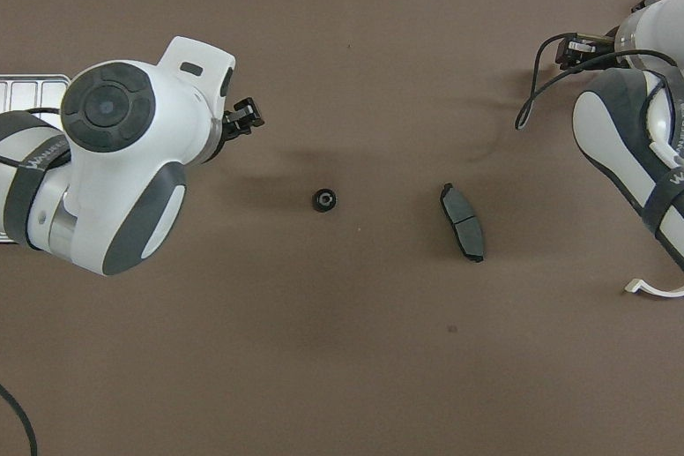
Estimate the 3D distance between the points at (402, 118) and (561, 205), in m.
0.26
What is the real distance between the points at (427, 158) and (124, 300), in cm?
47.7
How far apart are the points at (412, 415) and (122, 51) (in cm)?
66.7
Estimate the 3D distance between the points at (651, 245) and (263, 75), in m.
0.61
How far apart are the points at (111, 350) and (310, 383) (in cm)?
28.0
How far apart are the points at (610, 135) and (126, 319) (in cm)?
67.1
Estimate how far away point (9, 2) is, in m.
0.91
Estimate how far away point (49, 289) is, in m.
0.85
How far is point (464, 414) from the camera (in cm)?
83.0
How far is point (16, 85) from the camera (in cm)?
88.8
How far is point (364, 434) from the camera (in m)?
0.83
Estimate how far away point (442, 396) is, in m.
0.84
